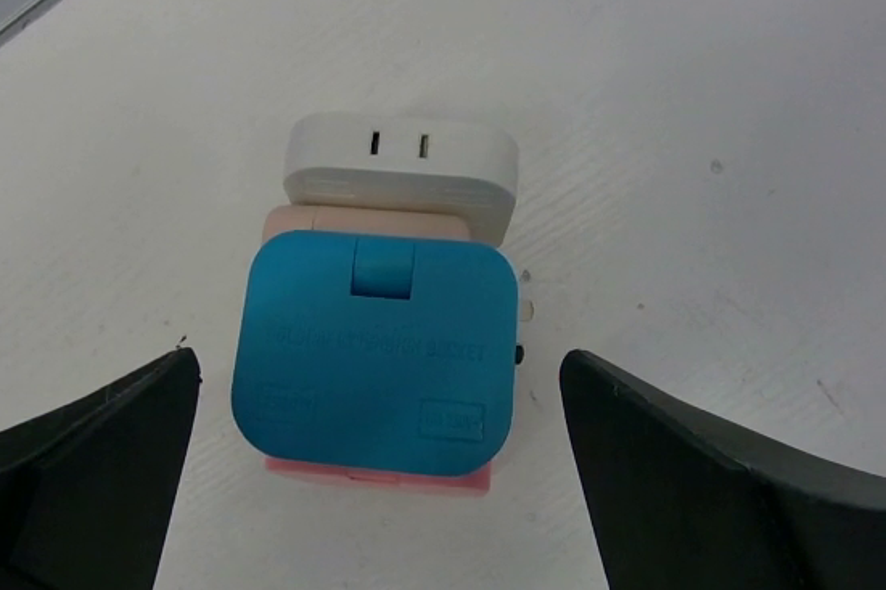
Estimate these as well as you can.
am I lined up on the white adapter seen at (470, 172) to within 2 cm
No

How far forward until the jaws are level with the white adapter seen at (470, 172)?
4.5 cm

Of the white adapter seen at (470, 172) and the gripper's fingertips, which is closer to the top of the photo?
The white adapter seen at (470, 172)

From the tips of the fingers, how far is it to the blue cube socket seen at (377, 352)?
0.7 cm

